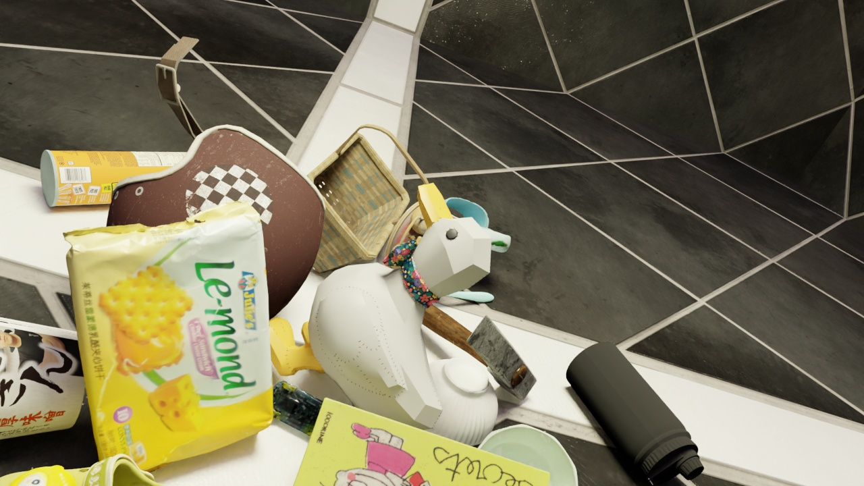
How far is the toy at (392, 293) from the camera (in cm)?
67.5
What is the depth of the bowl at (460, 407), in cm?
75.6
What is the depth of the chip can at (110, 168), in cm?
89.0
